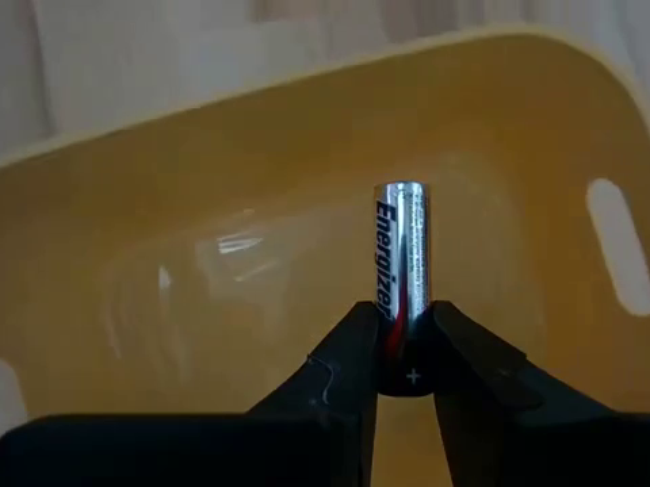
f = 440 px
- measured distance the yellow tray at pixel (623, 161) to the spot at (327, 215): 8 cm
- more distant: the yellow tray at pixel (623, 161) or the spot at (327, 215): the spot at (327, 215)
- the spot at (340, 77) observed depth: 9 cm
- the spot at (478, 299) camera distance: 14 cm
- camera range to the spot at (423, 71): 10 cm
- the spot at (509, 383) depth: 6 cm
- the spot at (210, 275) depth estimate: 14 cm
